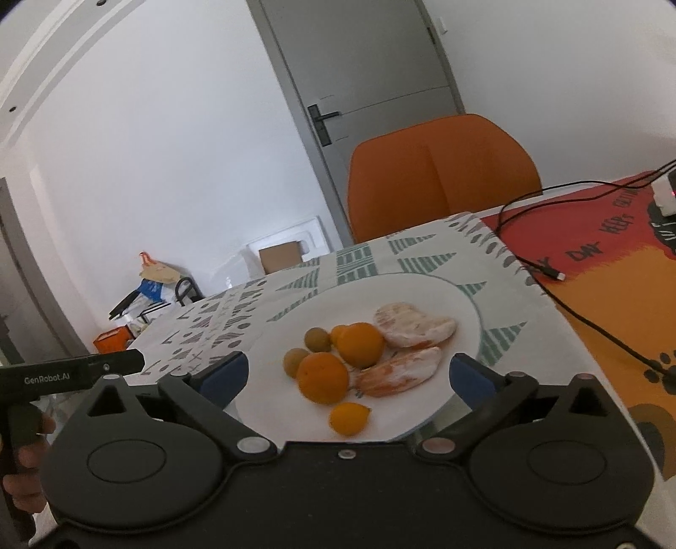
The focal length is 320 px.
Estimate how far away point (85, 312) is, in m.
2.04
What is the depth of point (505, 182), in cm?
66.3
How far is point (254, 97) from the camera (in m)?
1.46
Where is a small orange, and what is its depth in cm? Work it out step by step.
Pixel: (322, 376)
Edges: (296, 378), (349, 378)
Size in the image = 349 - 296 = 53 px
Actual size ≈ 4.1 cm
Distance = focal length * actual size / size in the image = 320 * 4.1 / 53 = 24.8 cm
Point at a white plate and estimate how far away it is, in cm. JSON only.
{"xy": [271, 405], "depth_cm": 23.9}
